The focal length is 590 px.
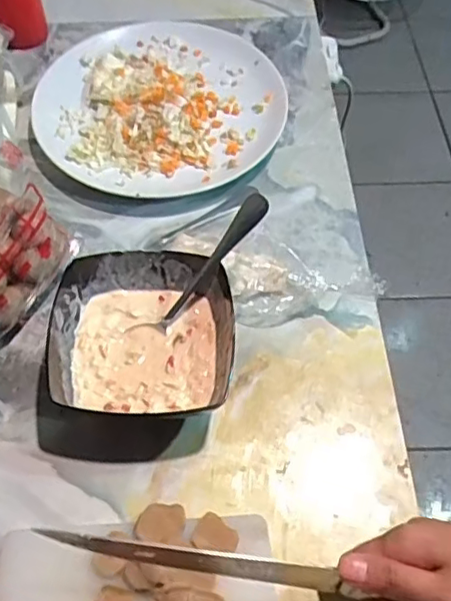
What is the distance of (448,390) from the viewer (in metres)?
1.471

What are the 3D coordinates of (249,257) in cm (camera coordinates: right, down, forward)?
(2.1, -3.9, 53.5)

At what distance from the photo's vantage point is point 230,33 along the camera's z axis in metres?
0.709

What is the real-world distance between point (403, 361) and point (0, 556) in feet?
4.039

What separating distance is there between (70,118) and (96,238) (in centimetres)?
15.9

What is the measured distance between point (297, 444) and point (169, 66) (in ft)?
1.487

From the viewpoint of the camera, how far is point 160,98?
630 millimetres

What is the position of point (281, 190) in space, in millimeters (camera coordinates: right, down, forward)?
(56, -112, 607)

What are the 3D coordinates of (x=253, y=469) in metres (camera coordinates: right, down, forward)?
(0.021, 0.131, 0.463)

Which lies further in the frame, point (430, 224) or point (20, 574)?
point (430, 224)

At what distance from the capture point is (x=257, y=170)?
612 millimetres

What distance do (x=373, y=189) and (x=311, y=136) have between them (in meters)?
1.238

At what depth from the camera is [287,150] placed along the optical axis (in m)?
0.639

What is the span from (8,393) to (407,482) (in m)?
0.326

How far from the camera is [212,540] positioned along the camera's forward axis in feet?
1.384

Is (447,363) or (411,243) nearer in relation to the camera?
(447,363)

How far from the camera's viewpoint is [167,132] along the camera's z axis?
60.1 centimetres

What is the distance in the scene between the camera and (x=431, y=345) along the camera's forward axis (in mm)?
1527

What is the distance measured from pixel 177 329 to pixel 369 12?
2075 mm

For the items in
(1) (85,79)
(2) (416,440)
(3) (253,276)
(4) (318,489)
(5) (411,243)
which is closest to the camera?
(4) (318,489)

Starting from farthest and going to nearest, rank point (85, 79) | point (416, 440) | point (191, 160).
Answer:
point (416, 440)
point (85, 79)
point (191, 160)

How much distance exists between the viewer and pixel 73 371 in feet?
1.523

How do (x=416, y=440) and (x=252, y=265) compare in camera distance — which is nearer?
(x=252, y=265)
